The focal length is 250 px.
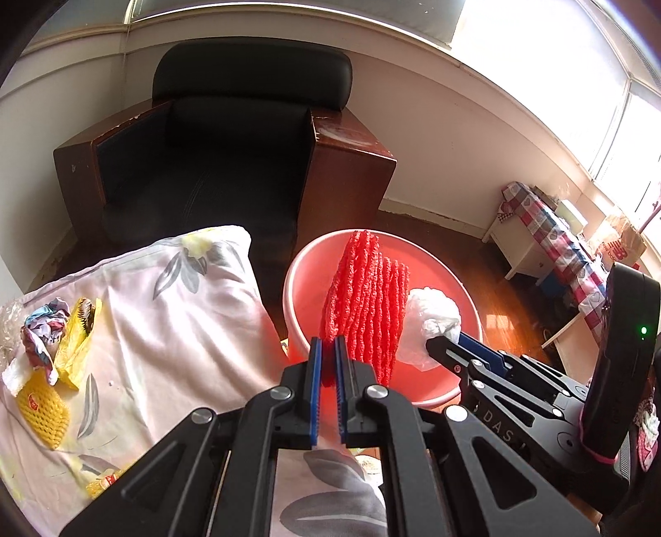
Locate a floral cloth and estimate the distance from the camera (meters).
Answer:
[165, 331], 0.197 meters

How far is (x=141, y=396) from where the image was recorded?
156 millimetres

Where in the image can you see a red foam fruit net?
[366,306]

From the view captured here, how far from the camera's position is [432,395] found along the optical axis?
0.727 feet

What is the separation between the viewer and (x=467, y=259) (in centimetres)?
134.8

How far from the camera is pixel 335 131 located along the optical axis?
0.55 metres

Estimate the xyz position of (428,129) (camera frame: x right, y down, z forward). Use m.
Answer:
(0.509, -0.769, 1.059)

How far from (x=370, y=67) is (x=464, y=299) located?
110.7cm

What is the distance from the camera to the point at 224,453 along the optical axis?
60mm

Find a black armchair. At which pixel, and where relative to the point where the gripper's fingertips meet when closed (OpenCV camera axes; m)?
(231, 145), offset (-0.346, -0.520, 0.644)

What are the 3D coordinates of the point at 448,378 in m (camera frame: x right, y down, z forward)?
(0.123, 0.101, 0.227)

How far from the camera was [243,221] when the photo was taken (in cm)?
53.9

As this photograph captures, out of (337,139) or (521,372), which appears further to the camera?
(337,139)

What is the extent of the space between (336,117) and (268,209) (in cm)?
41.0

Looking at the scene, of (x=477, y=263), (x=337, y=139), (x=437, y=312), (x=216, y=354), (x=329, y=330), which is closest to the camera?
(x=329, y=330)

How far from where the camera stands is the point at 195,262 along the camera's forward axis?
258mm

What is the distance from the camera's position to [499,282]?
129.0 centimetres

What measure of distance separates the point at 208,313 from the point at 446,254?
134.3cm

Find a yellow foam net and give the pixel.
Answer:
(41,413)

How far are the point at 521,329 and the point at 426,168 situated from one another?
1.03m

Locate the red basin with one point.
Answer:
[306,264]

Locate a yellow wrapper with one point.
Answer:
[79,339]

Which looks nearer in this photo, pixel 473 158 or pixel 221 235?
pixel 221 235
